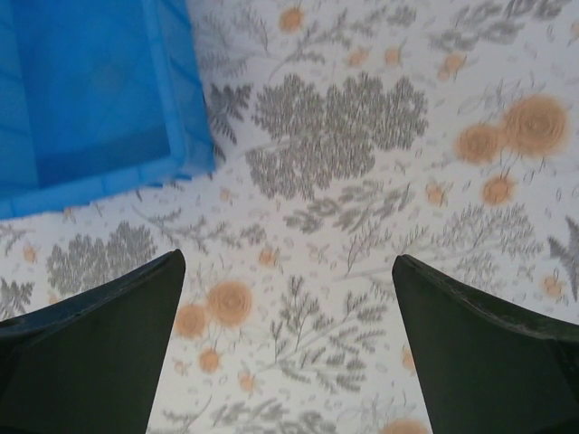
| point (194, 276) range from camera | 315 mm |
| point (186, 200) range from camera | 319 mm |
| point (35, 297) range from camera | 347 mm |
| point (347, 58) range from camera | 294 mm |
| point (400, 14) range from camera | 287 mm |
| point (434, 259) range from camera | 278 mm |
